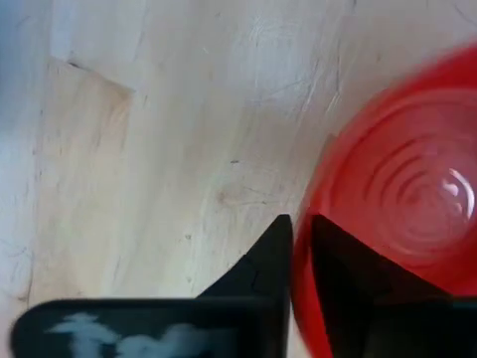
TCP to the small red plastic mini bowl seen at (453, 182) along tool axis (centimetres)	2
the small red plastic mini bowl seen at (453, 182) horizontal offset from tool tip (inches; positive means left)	-2
